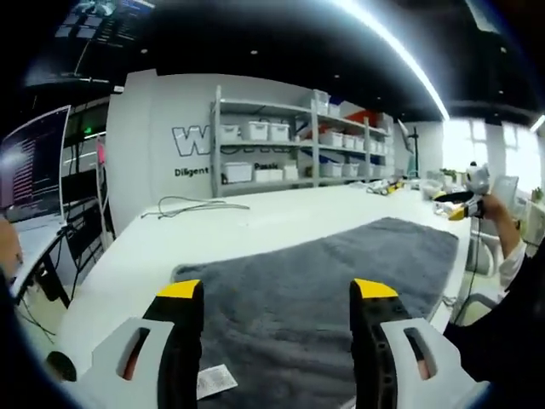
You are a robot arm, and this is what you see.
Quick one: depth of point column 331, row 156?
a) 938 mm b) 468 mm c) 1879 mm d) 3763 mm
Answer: d)
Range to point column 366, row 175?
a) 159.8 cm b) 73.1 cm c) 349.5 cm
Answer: c)
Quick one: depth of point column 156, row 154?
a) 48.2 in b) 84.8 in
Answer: b)
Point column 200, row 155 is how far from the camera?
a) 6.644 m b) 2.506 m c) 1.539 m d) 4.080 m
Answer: b)
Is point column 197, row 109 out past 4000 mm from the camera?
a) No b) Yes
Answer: a)
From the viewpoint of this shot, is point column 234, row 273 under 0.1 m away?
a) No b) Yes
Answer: a)
